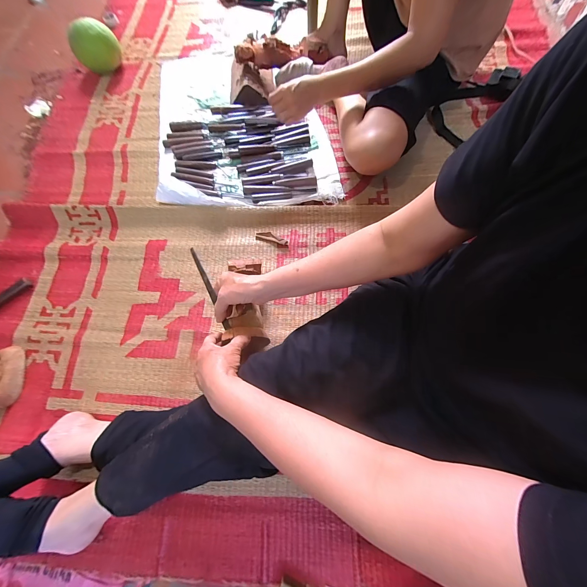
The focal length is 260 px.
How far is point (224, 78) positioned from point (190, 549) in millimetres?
1163

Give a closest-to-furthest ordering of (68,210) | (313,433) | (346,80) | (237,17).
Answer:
(313,433)
(346,80)
(68,210)
(237,17)

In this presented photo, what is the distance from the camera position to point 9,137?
74.7cm

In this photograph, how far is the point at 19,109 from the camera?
30.32 inches

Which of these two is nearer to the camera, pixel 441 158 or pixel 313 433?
pixel 313 433

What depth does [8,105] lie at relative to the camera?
77.2 cm

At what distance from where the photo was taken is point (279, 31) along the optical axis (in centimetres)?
88.6

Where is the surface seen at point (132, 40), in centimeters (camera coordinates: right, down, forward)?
(-53.9, -85.0, 87.1)

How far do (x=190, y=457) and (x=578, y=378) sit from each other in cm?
40.9

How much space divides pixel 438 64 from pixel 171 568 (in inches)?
45.95

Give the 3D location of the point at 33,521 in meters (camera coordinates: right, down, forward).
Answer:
(-0.363, 0.317, 0.369)

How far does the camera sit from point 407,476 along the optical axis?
0.21m

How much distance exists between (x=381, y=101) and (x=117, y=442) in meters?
0.90

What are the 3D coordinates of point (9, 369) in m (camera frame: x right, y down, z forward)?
(-0.577, 0.154, 0.534)

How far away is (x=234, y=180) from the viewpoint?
0.69 metres

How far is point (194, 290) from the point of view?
1.987 ft

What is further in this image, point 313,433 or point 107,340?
point 107,340

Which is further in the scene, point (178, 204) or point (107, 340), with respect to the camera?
point (178, 204)

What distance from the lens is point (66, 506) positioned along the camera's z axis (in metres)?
0.38

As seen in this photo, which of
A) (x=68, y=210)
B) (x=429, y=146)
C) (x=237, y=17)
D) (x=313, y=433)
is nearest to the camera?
(x=313, y=433)

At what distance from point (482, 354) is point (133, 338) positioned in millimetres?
617

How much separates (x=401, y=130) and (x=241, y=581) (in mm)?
881

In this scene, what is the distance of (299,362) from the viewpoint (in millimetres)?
356
